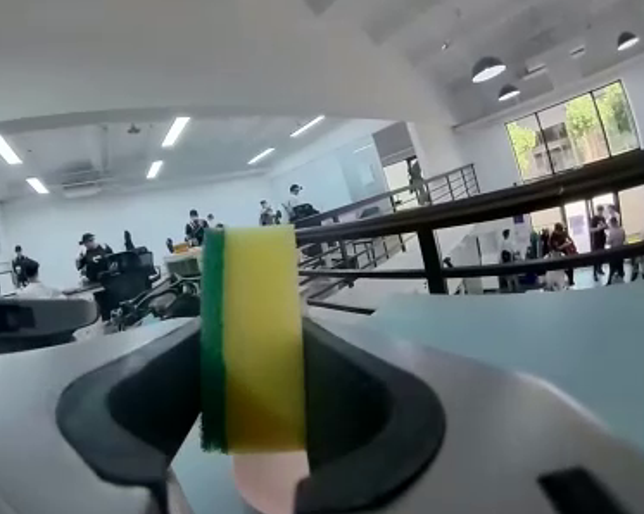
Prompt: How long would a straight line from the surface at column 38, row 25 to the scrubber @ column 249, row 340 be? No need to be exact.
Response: 2.8m

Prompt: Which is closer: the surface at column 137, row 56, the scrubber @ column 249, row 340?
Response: The scrubber @ column 249, row 340

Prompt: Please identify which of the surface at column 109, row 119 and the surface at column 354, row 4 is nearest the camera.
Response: The surface at column 109, row 119

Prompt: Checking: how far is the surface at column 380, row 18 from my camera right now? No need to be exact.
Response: 3.2m

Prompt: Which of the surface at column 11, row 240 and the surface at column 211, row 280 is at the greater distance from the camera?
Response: The surface at column 11, row 240

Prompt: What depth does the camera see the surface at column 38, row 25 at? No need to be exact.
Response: 0.7m

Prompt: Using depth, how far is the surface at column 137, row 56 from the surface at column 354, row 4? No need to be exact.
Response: 3.2m

